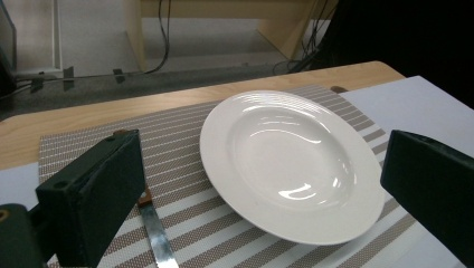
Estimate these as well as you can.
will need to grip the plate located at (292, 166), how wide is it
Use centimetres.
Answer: 20.6
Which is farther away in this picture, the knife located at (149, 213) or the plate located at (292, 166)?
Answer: plate
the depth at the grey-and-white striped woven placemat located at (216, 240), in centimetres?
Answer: 22.6
